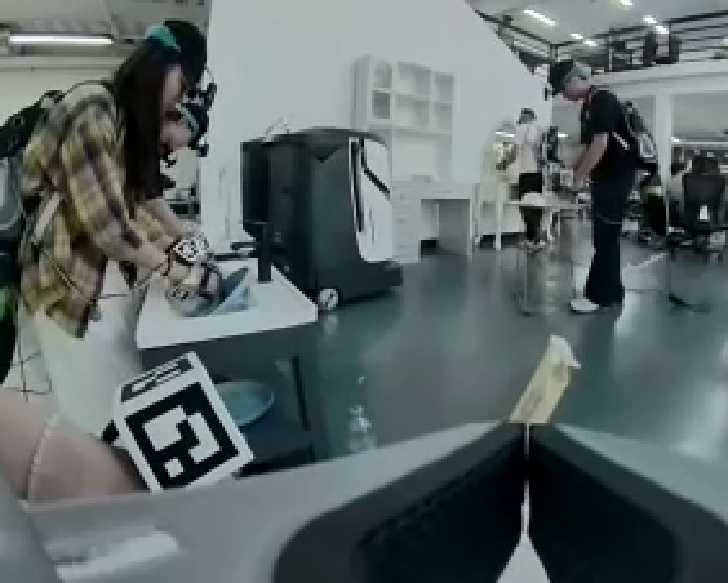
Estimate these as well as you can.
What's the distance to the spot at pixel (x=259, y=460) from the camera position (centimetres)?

Close to 103.8 centimetres.

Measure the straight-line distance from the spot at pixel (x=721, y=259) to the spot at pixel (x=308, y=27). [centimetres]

About 485.7 centimetres, straight-line.

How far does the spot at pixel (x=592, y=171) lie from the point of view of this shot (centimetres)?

Maybe 186.1 centimetres.

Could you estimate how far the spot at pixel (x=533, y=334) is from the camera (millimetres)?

1898 millimetres, roughly.

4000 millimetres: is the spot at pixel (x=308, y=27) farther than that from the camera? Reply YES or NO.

NO

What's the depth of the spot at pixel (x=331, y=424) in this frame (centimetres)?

Looks like 135.7 centimetres.

